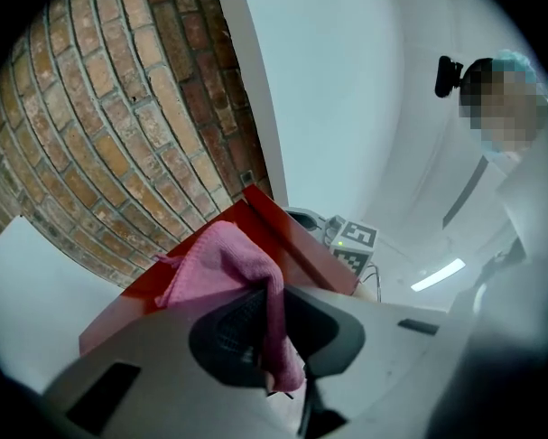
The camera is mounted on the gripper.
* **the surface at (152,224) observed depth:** 31.8 centimeters
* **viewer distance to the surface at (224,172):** 39.8 centimeters
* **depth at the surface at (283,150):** 32.0 centimeters
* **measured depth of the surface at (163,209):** 32.6 centimeters
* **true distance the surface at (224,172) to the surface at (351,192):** 85.0 centimeters
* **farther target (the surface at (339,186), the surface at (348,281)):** the surface at (339,186)
